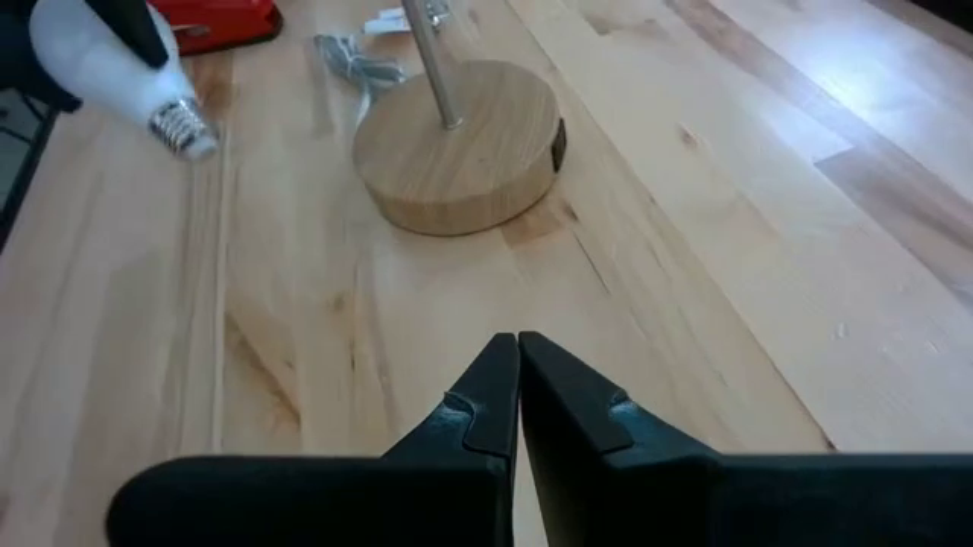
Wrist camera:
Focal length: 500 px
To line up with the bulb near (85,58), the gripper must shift left.
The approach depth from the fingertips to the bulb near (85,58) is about 5.8 in.
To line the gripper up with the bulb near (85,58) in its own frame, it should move 7.6 in left and 2.6 in up.
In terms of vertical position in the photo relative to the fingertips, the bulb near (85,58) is further up.
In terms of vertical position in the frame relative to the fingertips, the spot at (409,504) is further down.
